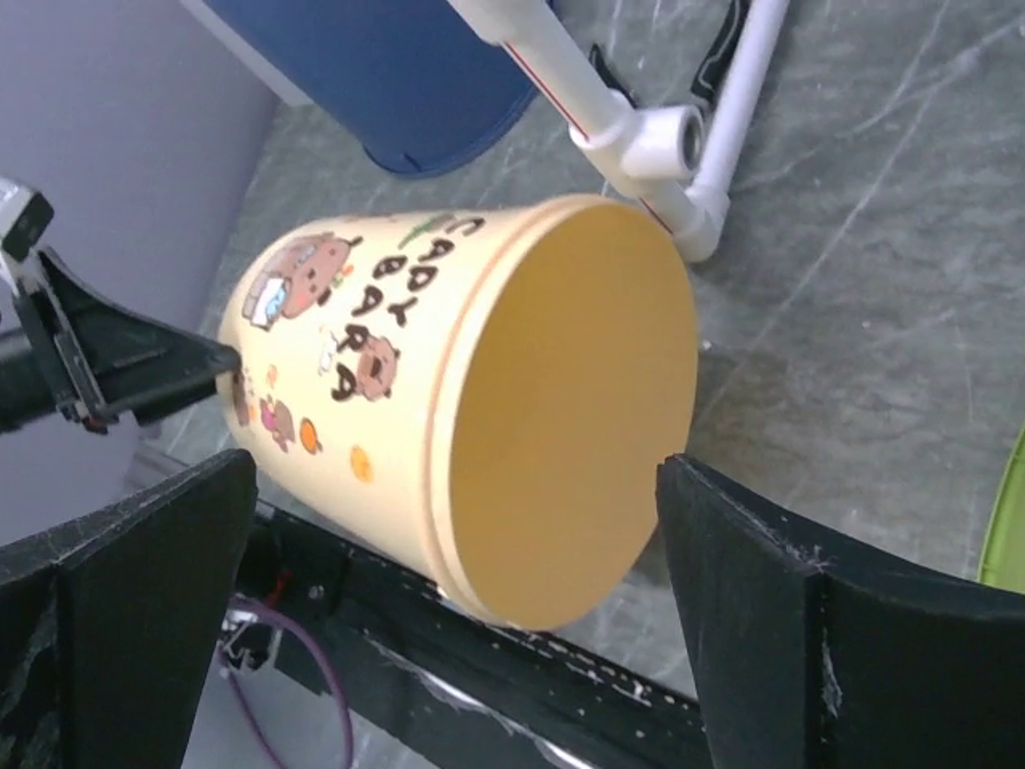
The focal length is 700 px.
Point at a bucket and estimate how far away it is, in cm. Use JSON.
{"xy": [462, 388], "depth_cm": 29.8}
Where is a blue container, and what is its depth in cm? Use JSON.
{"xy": [425, 88], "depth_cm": 58.6}
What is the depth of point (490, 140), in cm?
64.3
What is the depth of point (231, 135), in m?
0.85
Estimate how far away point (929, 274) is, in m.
0.41
